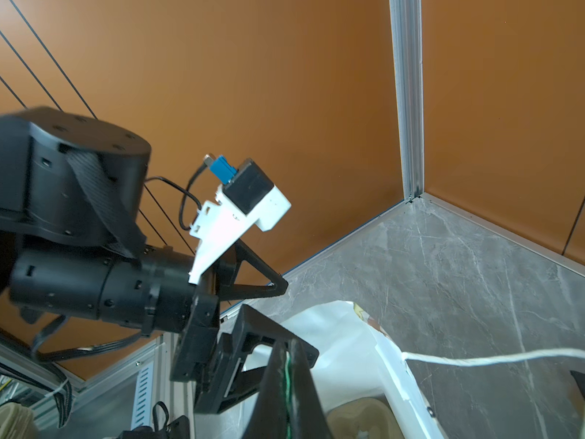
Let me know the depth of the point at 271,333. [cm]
~16.1 cm
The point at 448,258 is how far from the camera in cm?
~53.6 cm
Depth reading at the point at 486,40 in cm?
~43.0 cm
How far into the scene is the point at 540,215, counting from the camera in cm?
~49.1 cm
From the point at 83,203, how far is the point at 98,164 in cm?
~2.4 cm
